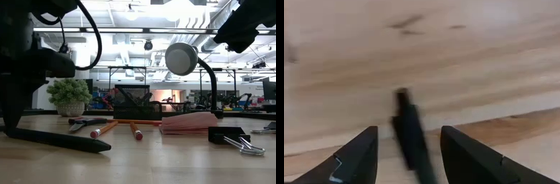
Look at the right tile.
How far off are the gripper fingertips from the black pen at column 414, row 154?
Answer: The black pen at column 414, row 154 is 8 millimeters away.
